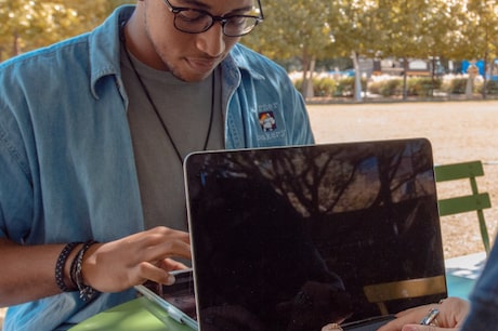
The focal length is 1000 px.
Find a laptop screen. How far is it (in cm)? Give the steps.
Pixel: (306, 238)
Endpoints: (196, 279), (434, 190)
Size in the image = √((434 - 196)² + (279 - 190)²) = 254 px
True size ≈ 31.7 cm
Distance from the camera = focal length × true size / size in the image = 1000 × 31.7 / 254 = 124.8 cm
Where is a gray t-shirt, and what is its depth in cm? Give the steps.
Pixel: (157, 143)
Endpoints: (166, 225), (170, 74)
Size in the image = √((170 - 166)² + (225 - 74)²) = 151 px
True size ≈ 25.0 cm
Distance from the camera = focal length × true size / size in the image = 1000 × 25.0 / 151 = 165.6 cm
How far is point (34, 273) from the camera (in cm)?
142.6
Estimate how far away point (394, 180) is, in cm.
130.6
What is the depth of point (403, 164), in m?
1.31
